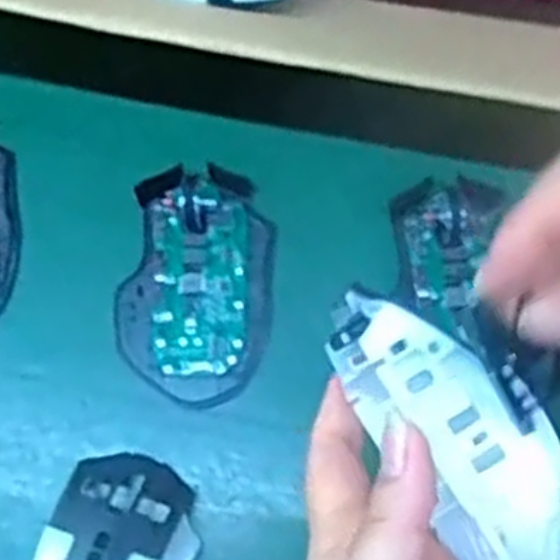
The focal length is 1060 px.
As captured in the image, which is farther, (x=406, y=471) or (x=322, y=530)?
(x=322, y=530)

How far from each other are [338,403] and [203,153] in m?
0.221

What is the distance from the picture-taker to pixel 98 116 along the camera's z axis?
54.9cm

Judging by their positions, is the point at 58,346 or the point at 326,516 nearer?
the point at 326,516

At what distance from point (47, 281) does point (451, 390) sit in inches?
11.02

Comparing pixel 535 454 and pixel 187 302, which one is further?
pixel 187 302

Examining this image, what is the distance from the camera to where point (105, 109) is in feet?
1.804

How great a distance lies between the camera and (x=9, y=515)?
49.9cm

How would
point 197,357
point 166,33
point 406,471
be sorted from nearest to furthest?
point 406,471 → point 166,33 → point 197,357

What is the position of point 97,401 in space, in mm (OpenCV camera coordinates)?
(-89, 59, 511)

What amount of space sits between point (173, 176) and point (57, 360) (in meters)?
0.108

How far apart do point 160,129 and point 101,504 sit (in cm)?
19.1

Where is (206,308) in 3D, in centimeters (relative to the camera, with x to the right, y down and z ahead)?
(-3.6, 1.4, 51.5)

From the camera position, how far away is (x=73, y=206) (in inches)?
21.13

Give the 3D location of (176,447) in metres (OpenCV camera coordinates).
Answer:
(-0.049, 0.080, 0.502)

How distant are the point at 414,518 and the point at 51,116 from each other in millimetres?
346

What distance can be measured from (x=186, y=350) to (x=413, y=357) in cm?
22.9

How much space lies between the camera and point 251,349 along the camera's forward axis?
0.512 meters

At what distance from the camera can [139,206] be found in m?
0.532

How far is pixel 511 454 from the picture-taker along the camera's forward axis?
297 millimetres

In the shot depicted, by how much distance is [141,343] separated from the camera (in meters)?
0.515

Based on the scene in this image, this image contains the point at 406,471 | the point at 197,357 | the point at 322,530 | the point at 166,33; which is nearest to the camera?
the point at 406,471

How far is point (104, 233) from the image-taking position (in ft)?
1.739
